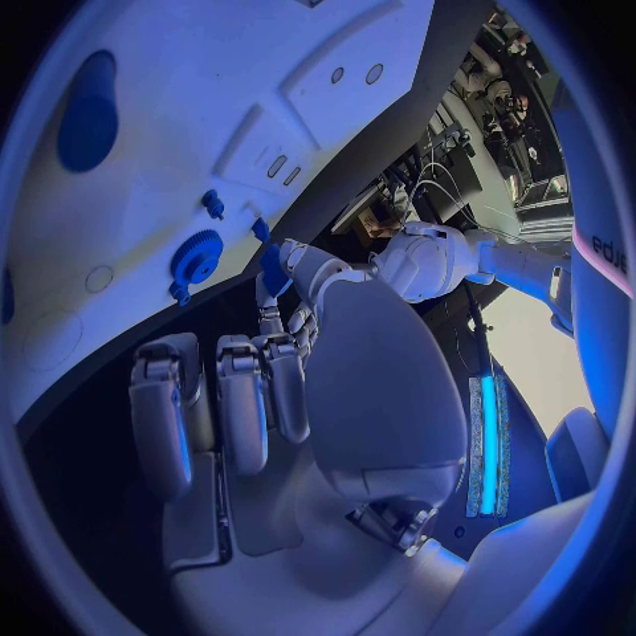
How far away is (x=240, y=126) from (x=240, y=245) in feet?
0.557

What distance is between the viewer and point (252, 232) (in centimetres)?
24.2

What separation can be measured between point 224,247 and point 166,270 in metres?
0.085

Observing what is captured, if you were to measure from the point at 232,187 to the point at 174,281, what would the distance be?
111mm

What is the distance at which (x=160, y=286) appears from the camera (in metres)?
0.152

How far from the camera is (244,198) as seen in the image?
16.2cm

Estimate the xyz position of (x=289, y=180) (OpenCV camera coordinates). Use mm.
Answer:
(-28, -129, 185)

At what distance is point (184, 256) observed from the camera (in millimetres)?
141

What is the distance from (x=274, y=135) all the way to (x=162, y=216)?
0.324ft

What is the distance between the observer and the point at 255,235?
229 millimetres

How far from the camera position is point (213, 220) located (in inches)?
5.99

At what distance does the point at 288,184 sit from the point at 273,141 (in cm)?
7.9

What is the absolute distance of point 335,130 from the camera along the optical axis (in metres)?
0.155

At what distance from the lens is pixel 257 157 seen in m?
0.118

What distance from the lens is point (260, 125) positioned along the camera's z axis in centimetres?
9.3

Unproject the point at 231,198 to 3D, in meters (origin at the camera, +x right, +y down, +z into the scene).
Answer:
(-0.078, -0.092, 0.146)

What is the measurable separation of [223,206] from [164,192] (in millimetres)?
51

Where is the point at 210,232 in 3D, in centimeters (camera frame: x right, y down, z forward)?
(-10.5, -7.0, 15.7)
